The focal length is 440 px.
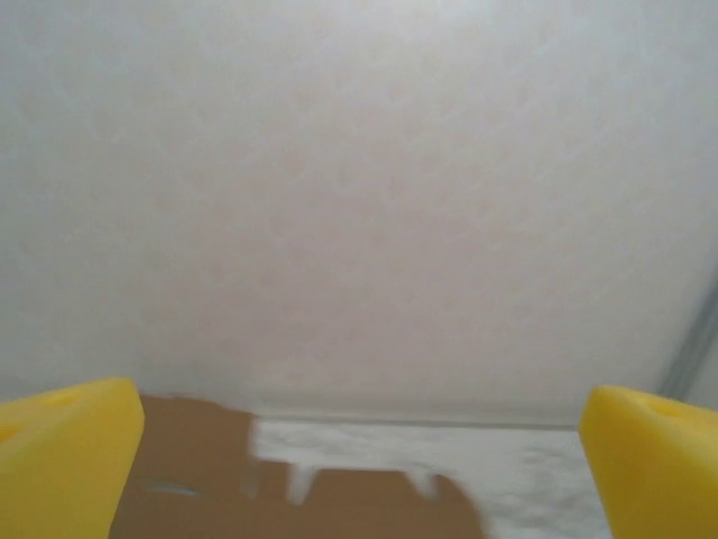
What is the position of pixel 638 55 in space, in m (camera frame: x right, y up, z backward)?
(0.354, 0.266, -0.546)

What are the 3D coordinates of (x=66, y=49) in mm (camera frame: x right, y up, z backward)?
(-272, 203, -406)

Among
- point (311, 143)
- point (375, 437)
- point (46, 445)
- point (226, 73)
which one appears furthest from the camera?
point (375, 437)

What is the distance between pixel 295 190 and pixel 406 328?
251mm

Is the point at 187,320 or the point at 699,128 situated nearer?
the point at 187,320

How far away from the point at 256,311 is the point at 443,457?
0.322 m

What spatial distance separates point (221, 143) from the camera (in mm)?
469

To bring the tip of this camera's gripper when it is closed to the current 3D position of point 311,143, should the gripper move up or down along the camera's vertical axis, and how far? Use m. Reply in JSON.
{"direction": "up", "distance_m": 0.169}

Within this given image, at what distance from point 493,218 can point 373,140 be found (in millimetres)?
198

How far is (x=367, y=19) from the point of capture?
0.455 meters

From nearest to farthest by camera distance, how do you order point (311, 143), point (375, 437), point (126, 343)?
1. point (311, 143)
2. point (126, 343)
3. point (375, 437)

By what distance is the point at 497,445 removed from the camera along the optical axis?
654mm

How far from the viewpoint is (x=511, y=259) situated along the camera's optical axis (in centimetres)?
61.9

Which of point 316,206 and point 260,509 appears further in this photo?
point 316,206

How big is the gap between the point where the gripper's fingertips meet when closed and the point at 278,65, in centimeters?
43.8

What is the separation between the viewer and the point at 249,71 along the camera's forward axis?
0.448 metres

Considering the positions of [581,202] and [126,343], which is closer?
[126,343]

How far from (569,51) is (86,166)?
55.9 centimetres

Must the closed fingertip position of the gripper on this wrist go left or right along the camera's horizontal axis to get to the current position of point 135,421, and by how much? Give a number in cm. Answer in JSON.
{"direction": "left", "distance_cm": 4.9}

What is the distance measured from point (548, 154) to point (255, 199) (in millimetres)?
377

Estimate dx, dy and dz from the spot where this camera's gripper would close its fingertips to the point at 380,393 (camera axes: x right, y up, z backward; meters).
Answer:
(0.034, -0.158, -0.559)

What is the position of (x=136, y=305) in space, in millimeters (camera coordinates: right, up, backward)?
(-261, -45, -515)

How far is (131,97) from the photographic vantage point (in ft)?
1.418

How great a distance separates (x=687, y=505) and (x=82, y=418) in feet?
0.326

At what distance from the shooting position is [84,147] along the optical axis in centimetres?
44.0

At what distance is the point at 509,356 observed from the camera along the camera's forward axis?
691 mm

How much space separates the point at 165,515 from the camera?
416 millimetres
